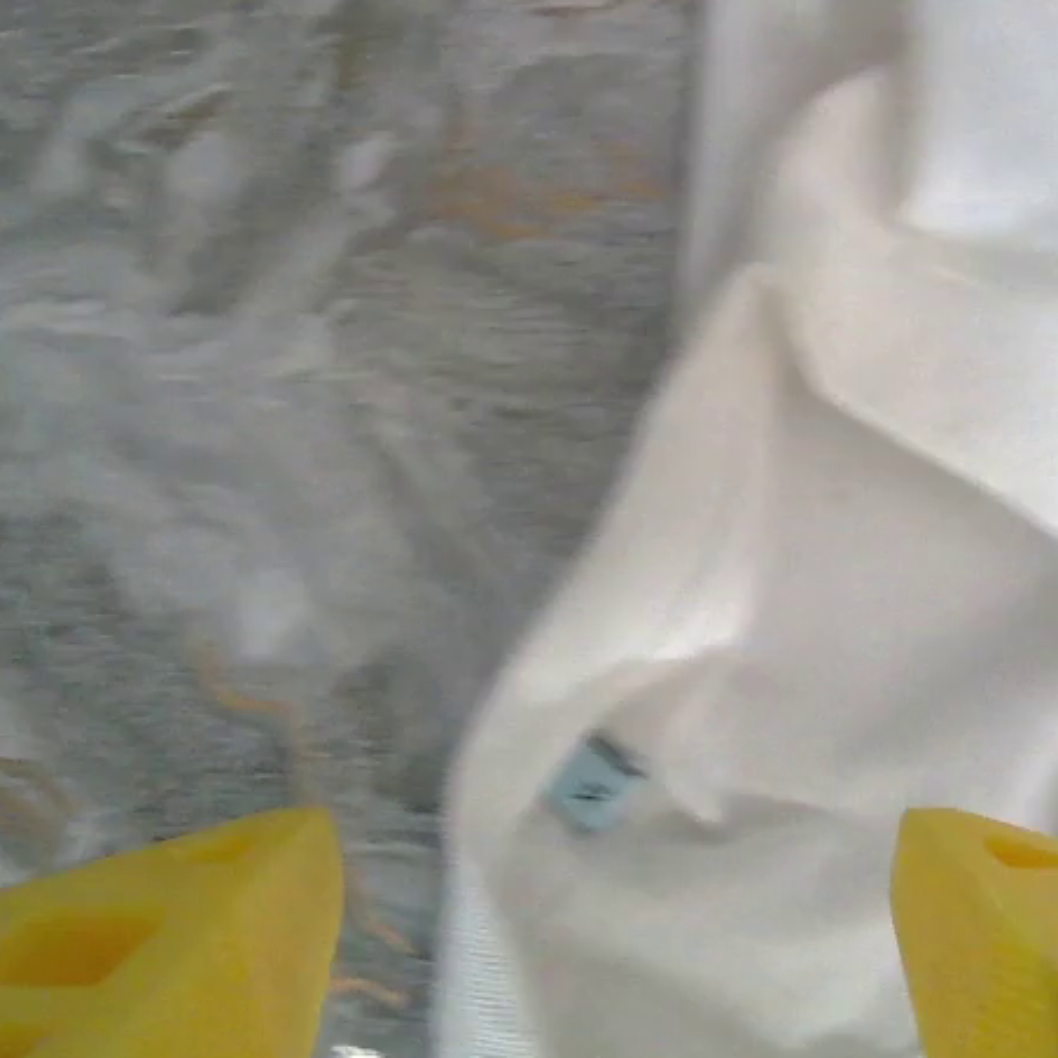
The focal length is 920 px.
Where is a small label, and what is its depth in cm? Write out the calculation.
Pixel: (596, 783)
Edges: (567, 823), (623, 748)
Size in the image = √((623 − 567)² + (823 − 748)²) = 94 px
Actual size ≈ 1.6 cm
Distance = focal length × actual size / size in the image = 920 × 1.6 / 94 = 15.7 cm
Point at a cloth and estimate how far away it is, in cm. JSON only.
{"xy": [944, 421], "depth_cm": 14.3}
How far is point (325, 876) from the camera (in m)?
0.090
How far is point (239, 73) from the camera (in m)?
0.145
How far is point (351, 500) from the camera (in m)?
0.150
